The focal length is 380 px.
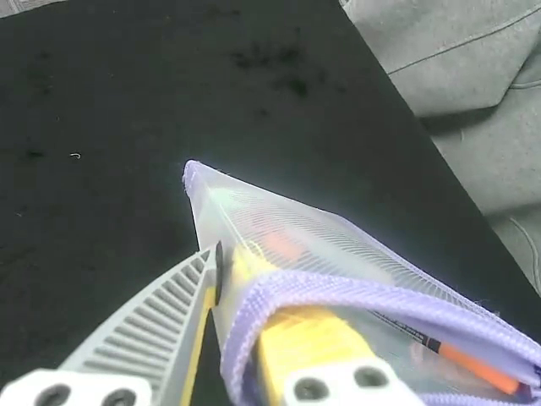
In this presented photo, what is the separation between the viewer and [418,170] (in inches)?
16.41

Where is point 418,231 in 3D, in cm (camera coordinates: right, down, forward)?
(16.0, 3.4, 39.3)

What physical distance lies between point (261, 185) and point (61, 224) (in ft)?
0.563

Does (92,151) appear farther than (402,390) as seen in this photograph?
Yes

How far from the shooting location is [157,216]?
328mm

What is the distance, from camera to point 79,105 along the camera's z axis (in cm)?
33.9

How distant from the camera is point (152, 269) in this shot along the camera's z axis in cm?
31.4

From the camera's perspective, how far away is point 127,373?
0.261 ft

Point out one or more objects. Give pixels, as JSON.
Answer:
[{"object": "orange pen", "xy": [472, 370]}, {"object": "pouch", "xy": [337, 254]}]

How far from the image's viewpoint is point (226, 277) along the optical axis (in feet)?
0.423

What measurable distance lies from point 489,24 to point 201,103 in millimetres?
336

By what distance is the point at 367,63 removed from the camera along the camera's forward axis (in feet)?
1.454

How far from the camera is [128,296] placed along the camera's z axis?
0.995ft

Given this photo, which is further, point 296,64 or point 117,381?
point 296,64

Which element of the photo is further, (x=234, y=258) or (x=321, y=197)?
(x=321, y=197)

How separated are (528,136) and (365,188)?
242mm

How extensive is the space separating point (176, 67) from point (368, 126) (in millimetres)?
210

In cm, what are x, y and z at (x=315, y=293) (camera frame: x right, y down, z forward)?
(1.4, 2.4, 9.9)
